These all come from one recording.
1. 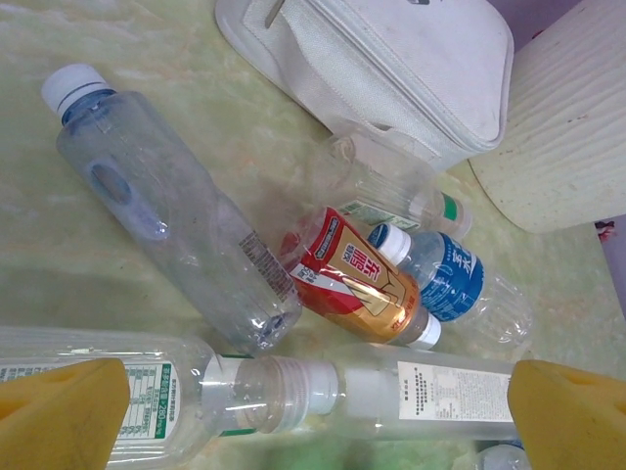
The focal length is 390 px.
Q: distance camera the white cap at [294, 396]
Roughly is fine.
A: As far as I can tell, the white cap at [294, 396] is 8 inches from the camera.
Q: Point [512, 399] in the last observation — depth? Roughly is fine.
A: From the lens, point [512, 399] in the last observation is about 4 inches away.
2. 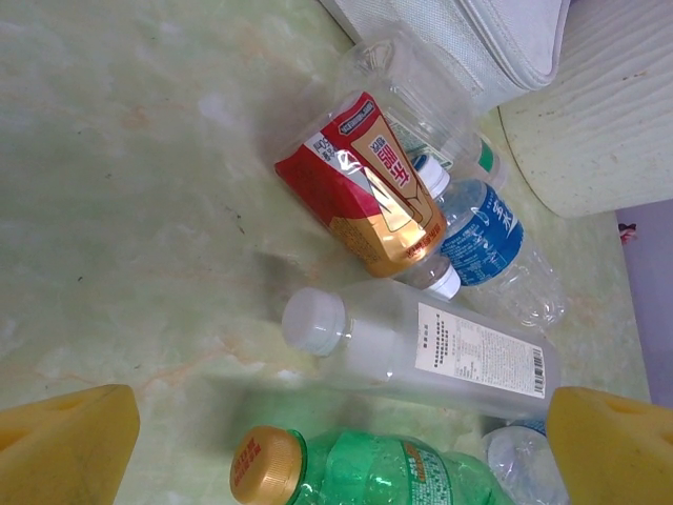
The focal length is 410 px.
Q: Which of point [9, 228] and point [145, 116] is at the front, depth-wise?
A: Measured from the camera, the closer of point [9, 228] and point [145, 116] is point [9, 228].
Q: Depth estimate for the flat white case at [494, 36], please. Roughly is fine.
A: The range from the camera to the flat white case at [494, 36] is 10 inches.
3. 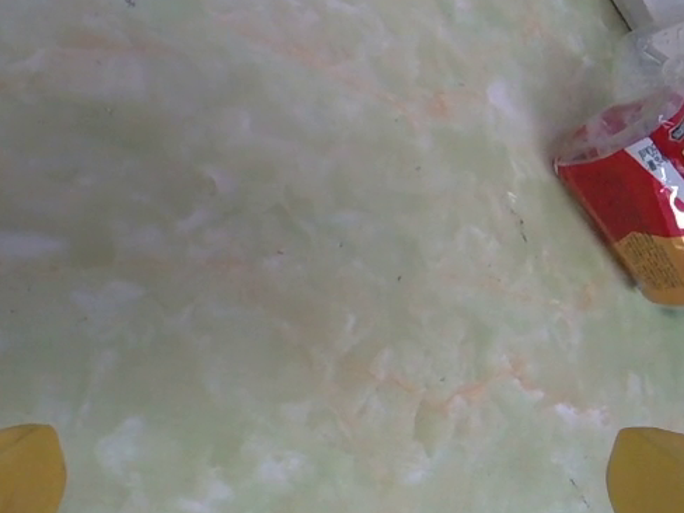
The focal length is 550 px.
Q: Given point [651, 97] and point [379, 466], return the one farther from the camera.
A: Between point [651, 97] and point [379, 466], the greater distance from the camera belongs to point [651, 97].
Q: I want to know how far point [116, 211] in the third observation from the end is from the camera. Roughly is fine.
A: Point [116, 211] in the third observation from the end has a depth from the camera of 8 inches.
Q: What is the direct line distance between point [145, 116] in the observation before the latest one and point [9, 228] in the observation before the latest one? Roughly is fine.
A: The distance from point [145, 116] in the observation before the latest one to point [9, 228] in the observation before the latest one is 3 inches.
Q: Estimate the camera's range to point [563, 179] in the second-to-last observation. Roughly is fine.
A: Point [563, 179] in the second-to-last observation is at a depth of 16 inches.
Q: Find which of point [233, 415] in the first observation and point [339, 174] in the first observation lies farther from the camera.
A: Between point [233, 415] in the first observation and point [339, 174] in the first observation, the greater distance from the camera belongs to point [339, 174] in the first observation.
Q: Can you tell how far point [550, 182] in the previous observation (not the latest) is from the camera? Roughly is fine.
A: The range from the camera to point [550, 182] in the previous observation (not the latest) is 17 inches.
